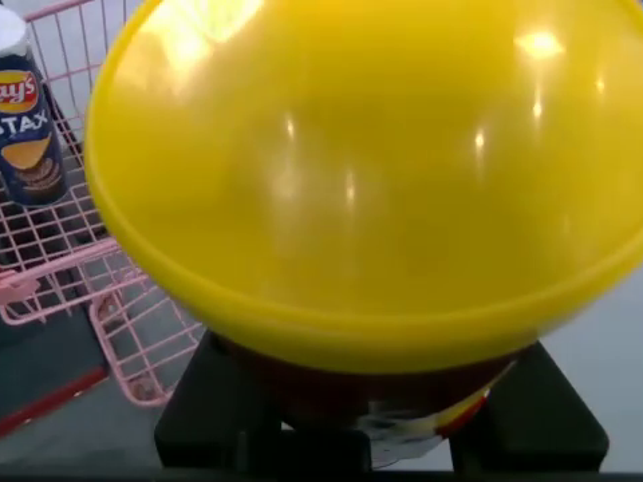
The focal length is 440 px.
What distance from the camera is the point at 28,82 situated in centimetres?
39.1

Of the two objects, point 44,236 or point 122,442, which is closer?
point 44,236

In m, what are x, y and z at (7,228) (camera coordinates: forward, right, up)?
(0.476, -0.341, 0.014)

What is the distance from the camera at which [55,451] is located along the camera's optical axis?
0.910m

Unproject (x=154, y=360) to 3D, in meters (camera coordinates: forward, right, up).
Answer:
(0.923, -0.351, -0.254)

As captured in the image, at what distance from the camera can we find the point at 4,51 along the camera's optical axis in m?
0.355

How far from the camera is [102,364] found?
89.3cm

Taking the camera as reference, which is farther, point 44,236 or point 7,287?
point 44,236

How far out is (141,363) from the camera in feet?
2.990

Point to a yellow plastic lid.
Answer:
(387, 174)

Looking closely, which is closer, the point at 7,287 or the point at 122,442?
the point at 7,287

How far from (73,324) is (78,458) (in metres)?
0.282

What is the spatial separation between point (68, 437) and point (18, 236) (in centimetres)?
62.9

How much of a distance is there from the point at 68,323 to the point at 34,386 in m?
0.130

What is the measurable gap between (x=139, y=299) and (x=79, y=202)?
48.9 centimetres

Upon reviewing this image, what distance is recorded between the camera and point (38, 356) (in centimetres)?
87.4

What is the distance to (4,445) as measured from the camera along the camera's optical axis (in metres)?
0.886

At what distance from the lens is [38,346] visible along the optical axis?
2.891 feet
